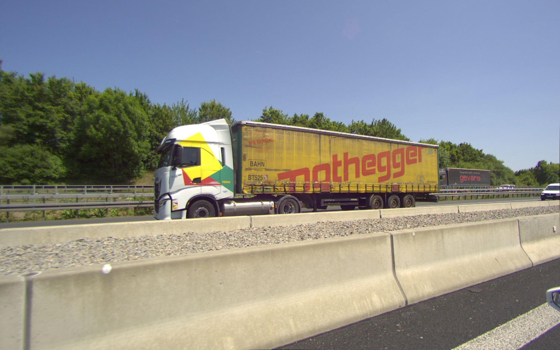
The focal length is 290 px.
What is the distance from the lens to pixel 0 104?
31.1 m

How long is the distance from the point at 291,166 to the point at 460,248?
8.69 metres

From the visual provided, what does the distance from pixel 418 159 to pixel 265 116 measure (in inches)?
1400

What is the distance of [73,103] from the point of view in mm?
33488

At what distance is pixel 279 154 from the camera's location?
12336mm

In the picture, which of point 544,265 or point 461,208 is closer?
point 544,265

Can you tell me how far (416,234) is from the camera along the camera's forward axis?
389 centimetres

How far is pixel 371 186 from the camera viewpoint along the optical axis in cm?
1523

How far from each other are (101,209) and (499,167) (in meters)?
95.1

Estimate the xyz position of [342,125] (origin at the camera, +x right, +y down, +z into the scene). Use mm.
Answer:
(11708, -9570, 55280)

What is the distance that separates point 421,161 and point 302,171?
29.2 feet

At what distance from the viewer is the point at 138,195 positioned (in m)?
16.7

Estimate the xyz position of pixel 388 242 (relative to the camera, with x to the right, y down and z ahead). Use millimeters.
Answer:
(1339, 792, 3599)

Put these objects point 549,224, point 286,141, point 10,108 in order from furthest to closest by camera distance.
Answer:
1. point 10,108
2. point 286,141
3. point 549,224

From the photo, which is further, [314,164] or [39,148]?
[39,148]

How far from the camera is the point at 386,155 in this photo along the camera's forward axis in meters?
15.9

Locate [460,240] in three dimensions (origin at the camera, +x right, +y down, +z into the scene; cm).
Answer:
(274, 94, 441)

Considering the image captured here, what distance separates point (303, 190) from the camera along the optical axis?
13.0m

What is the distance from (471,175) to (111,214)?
54.2 metres

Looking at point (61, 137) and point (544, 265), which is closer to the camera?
point (544, 265)

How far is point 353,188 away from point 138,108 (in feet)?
96.2

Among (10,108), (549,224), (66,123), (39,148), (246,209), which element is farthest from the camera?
(10,108)

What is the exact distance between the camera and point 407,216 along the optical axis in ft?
22.7
